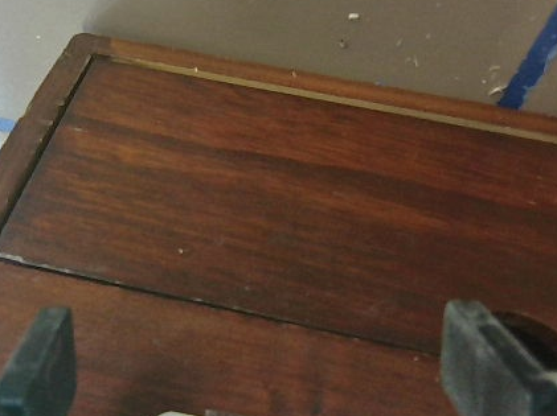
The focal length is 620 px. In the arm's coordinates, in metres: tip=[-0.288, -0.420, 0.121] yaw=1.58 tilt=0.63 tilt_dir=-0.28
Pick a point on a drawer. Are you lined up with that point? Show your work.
Drawer: pixel (310, 226)
Where the gripper would land if lowered vertically: (311, 32)
Gap right in the image ≈ 0.011 m
Gap up in the image ≈ -0.019 m
Image right, in the arm's axes = (cos(yaw), sin(yaw)) = (cos(1.58), sin(1.58)) = (-0.009, 1.000)
Image up, in the arm's axes = (-sin(yaw), cos(yaw)) = (-1.000, -0.009)
Move = gap right · image right + gap up · image up = 0.011 · (-0.009, 1.000) + (-0.019) · (-1.000, -0.009) = (0.019, 0.011) m
Target = tip + move = (-0.288, -0.420) + (0.019, 0.011) = (-0.269, -0.409) m
Distance to move = √(0.019² + 0.011²) = 0.022 m
Lined up (within 0.02 m)? 0.022 ≥ 0.02, so no
